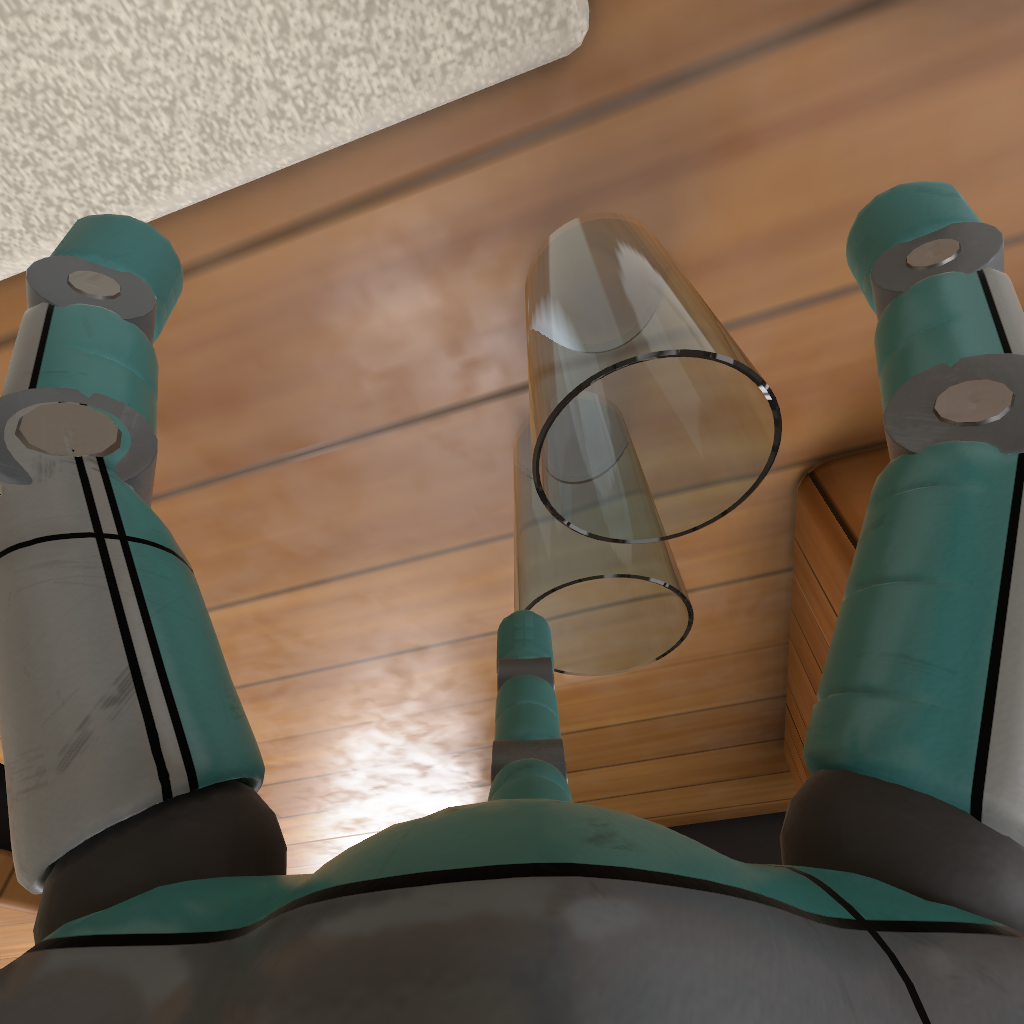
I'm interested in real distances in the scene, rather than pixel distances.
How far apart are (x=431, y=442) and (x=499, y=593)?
0.139 meters

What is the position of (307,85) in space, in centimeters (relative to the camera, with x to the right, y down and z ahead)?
(-6.5, -13.6, 17.8)

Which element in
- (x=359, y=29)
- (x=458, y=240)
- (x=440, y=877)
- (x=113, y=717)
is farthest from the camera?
(x=458, y=240)

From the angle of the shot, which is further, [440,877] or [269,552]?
[269,552]

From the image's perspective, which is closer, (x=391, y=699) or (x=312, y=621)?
(x=312, y=621)

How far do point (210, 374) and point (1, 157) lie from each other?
3.93 inches

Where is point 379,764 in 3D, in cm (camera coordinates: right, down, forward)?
(-14.2, 27.1, 60.0)

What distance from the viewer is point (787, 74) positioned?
0.195 meters

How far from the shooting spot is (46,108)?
0.180m

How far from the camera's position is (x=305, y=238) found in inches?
8.93

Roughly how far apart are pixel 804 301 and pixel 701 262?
0.178ft

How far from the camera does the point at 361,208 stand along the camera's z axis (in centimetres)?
22.0

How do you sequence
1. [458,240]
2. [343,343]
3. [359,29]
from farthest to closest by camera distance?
[343,343] → [458,240] → [359,29]

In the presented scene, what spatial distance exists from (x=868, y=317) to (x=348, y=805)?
71.8 centimetres

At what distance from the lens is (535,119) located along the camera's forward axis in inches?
7.93

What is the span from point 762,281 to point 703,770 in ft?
1.886

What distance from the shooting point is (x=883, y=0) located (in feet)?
0.598

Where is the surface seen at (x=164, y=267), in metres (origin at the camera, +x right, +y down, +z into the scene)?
(-0.062, -0.044, 0.100)

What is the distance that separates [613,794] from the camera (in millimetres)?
689

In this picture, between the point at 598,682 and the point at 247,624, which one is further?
the point at 598,682

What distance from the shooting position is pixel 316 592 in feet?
1.275

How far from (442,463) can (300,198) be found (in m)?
0.141

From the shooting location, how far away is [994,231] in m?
0.080
